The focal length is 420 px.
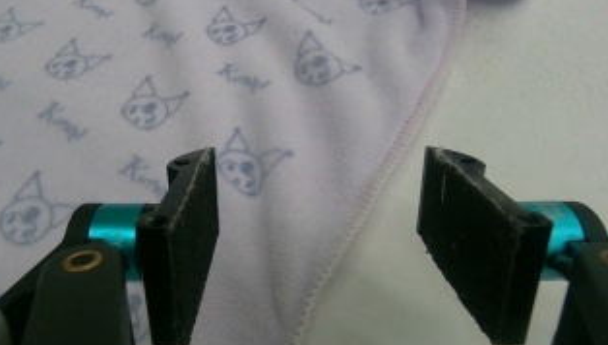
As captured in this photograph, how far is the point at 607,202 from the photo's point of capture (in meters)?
0.14

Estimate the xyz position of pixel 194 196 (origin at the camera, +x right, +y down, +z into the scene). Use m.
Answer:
(-0.022, 0.005, 0.084)

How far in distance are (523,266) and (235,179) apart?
0.10 m

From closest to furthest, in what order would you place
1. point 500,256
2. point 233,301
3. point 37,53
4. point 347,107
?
point 500,256 < point 233,301 < point 347,107 < point 37,53

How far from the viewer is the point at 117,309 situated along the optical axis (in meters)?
0.06

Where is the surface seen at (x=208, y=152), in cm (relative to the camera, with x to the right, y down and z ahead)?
(-2.4, -0.5, 10.5)

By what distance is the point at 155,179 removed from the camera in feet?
0.50

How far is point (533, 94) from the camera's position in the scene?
172 mm

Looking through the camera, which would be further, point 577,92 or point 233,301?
point 577,92

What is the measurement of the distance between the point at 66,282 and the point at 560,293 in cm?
13.0

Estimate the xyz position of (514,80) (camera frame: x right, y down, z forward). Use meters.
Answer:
(0.086, -0.038, 0.177)

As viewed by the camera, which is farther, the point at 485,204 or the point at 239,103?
the point at 239,103

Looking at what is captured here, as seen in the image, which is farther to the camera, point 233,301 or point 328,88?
point 328,88

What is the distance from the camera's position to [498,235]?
74mm

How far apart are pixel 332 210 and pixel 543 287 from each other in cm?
6.5

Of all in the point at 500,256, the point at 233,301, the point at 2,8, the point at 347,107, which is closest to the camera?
the point at 500,256

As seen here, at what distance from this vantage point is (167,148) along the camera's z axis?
16.0cm

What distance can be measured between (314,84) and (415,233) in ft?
0.25

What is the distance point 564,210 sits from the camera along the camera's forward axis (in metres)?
0.08

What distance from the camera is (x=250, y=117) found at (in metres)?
0.17

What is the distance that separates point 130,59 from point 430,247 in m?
0.16

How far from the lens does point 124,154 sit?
15.9 centimetres

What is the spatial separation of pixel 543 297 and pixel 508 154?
0.05 m
